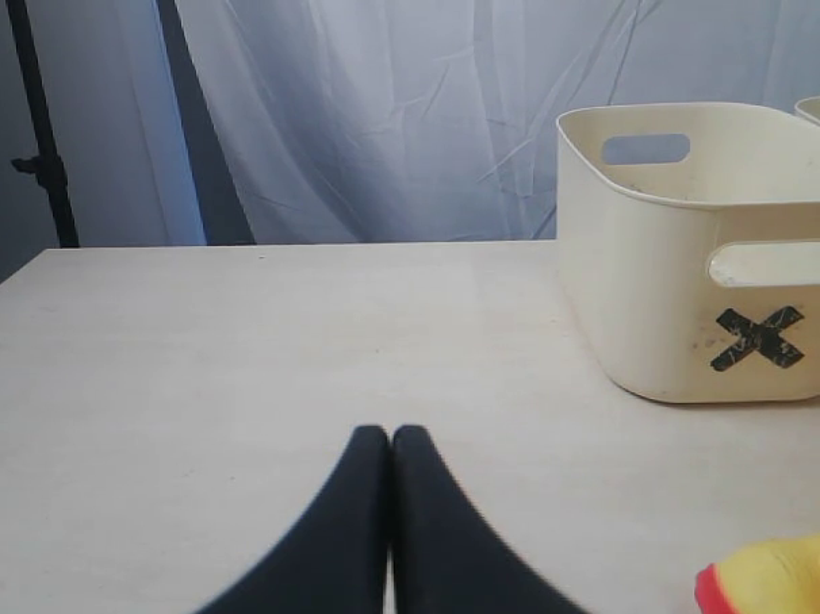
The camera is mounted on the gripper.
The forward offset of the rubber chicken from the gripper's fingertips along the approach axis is 117 mm.
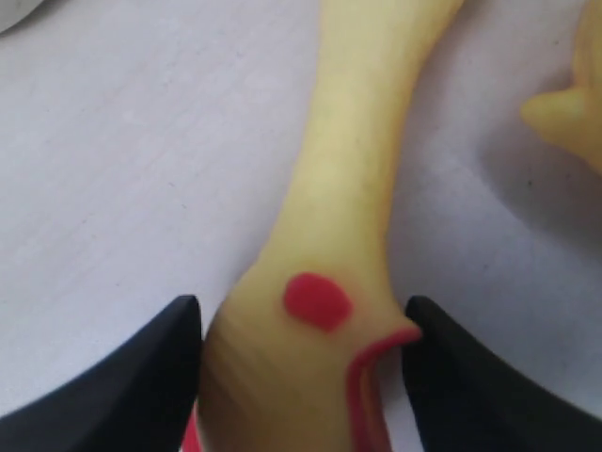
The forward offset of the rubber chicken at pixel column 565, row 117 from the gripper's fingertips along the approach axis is 10 mm.
